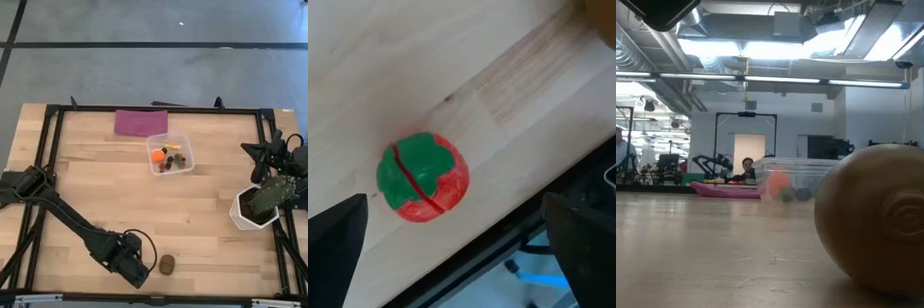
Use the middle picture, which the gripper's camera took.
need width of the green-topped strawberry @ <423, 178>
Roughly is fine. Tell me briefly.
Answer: About 4 cm, judging by the image.
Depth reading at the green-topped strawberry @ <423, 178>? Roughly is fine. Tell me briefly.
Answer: Looks like 12 cm.
